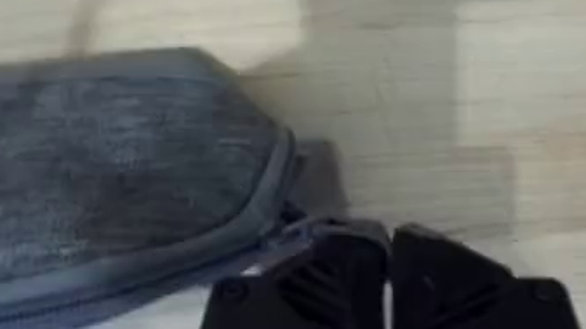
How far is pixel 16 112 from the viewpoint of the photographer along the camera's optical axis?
202 millimetres

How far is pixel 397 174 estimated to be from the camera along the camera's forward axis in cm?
25.2

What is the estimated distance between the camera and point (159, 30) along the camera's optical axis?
0.24 m

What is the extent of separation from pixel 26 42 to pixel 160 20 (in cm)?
4.6

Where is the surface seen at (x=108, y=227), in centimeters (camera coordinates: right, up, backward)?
(-4.8, -1.7, -17.6)

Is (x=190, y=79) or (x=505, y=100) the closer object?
(x=190, y=79)

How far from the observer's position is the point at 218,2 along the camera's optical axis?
237 millimetres

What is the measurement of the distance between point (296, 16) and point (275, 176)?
0.210 ft

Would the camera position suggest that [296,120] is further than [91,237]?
Yes

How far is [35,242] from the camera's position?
0.17 metres

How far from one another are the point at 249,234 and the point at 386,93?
8.1 cm

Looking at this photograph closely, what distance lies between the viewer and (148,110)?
204 mm

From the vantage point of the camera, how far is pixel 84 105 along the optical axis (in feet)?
0.67

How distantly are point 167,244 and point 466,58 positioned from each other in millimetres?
135

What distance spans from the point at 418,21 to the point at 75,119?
124mm

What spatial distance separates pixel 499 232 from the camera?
25.9 centimetres

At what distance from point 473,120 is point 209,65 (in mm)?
103

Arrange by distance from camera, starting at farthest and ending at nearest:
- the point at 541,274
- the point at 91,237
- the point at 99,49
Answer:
the point at 541,274 → the point at 99,49 → the point at 91,237

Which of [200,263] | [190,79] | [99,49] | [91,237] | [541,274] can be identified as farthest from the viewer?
[541,274]

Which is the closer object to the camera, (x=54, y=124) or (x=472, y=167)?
(x=54, y=124)

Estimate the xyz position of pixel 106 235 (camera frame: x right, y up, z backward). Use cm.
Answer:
(-4.8, -1.9, -17.5)

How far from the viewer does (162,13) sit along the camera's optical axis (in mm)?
238

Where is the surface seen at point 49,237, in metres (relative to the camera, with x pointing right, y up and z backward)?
(-0.061, -0.019, -0.172)
